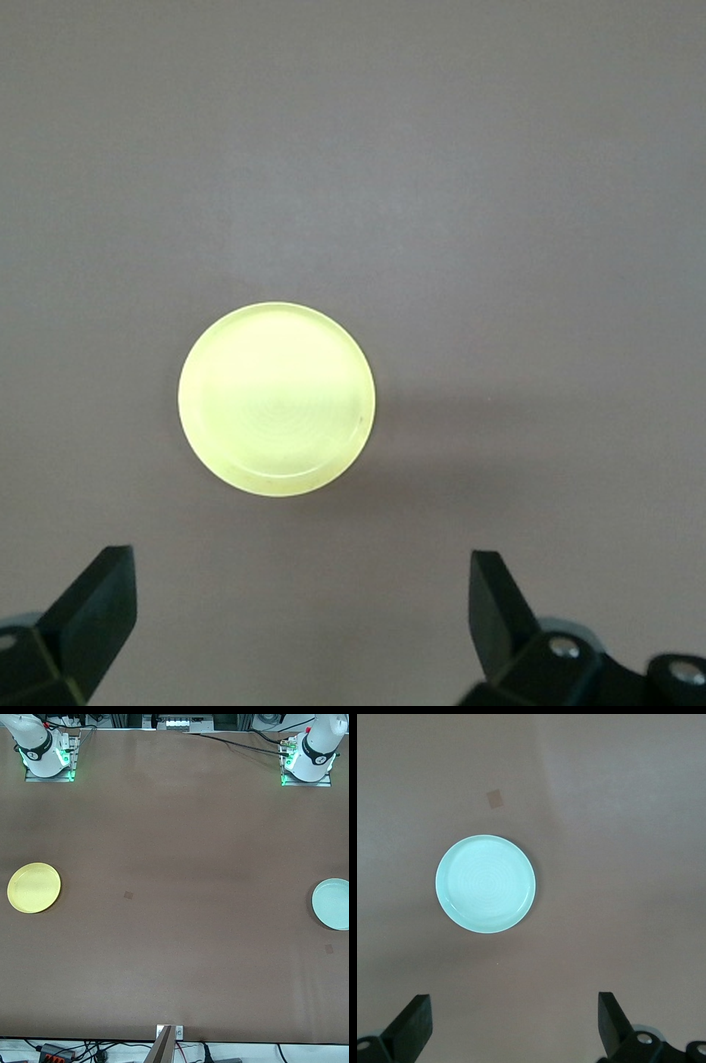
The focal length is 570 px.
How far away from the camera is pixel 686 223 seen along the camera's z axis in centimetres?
53.6

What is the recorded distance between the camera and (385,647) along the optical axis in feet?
1.880

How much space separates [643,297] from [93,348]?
53.1cm

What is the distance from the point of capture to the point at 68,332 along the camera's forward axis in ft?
1.793

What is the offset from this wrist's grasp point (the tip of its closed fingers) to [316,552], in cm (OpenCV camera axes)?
(-2.3, 13.8, 40.2)

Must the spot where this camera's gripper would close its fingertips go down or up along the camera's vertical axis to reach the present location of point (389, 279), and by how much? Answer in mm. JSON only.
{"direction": "up", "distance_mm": 129}

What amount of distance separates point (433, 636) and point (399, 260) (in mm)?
376

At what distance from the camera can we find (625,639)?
22.41 inches

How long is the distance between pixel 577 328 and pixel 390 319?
0.586 feet

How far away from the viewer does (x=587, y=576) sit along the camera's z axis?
0.565 meters

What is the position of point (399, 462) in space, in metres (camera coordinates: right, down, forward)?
(0.045, 0.107, 0.558)

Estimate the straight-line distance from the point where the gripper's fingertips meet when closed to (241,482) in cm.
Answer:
40.1

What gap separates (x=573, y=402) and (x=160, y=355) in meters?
0.401

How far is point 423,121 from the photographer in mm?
528

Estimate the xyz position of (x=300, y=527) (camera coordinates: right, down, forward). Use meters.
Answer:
(-0.052, 0.173, 0.564)

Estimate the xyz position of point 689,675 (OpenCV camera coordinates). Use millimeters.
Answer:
(56, 53, 94)

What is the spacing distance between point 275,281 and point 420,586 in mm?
333

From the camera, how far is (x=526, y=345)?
0.547 metres

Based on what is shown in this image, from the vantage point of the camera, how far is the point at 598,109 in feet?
1.728

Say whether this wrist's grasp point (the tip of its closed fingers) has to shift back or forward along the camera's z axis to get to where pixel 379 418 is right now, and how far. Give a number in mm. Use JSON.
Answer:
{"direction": "forward", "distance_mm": 391}

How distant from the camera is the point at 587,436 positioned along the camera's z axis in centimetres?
55.4

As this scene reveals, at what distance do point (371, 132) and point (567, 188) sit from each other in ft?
0.624

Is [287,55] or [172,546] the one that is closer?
[287,55]

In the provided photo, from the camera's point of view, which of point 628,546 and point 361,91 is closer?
point 361,91

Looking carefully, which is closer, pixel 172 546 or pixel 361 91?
pixel 361 91
